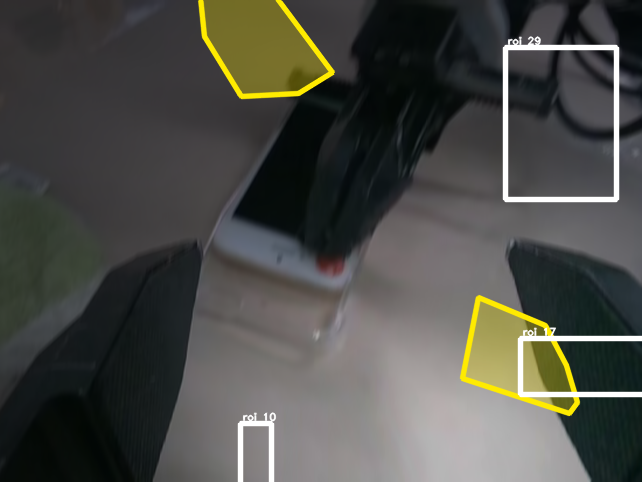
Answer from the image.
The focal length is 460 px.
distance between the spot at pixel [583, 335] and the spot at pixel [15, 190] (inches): 6.9
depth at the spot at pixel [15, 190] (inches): 6.3
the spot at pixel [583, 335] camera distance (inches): 2.9
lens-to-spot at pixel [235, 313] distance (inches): 6.3
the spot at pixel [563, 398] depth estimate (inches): 3.2
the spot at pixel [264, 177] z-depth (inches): 7.8
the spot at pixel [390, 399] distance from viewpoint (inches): 5.8
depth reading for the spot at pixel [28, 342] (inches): 5.3
